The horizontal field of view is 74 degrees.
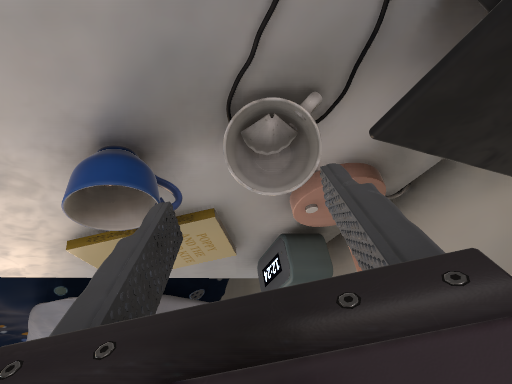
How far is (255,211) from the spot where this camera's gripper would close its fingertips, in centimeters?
26.7

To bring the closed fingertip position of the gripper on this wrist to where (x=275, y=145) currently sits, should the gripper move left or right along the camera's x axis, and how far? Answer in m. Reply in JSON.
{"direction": "right", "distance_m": 0.021}

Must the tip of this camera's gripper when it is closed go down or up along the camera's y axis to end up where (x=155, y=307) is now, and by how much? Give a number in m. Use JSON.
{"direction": "down", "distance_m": 0.040}

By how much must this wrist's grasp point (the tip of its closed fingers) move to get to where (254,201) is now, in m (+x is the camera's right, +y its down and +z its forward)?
(0.002, 0.006, 0.244)

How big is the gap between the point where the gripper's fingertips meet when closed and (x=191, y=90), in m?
0.129

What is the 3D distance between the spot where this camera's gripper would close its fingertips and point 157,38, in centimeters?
13.3

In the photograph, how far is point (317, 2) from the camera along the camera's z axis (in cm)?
22.5

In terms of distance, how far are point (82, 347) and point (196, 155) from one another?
0.274 metres

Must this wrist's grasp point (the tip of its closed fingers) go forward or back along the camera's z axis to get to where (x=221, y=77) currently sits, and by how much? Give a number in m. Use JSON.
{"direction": "forward", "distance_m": 0.077}

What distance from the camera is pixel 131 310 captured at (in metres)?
0.116

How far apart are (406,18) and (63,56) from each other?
0.243 meters

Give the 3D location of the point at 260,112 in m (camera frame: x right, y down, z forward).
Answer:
(0.004, -0.069, 0.294)

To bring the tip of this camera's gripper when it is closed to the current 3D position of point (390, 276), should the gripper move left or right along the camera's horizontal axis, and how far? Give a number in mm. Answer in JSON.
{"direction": "right", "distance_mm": 32}

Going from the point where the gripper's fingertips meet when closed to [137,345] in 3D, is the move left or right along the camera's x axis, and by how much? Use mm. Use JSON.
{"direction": "left", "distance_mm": 20}

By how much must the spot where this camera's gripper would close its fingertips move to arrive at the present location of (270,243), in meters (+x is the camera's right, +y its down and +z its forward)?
(0.027, 0.078, 0.365)

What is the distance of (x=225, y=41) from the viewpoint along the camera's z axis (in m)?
0.238

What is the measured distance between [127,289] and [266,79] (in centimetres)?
20.6

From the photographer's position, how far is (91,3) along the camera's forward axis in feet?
0.665

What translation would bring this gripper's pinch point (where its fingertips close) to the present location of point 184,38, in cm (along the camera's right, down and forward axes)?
(-4.5, -11.1, 4.5)

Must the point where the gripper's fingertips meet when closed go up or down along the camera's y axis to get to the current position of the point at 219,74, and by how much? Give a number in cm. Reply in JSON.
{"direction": "up", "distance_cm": 9.7}
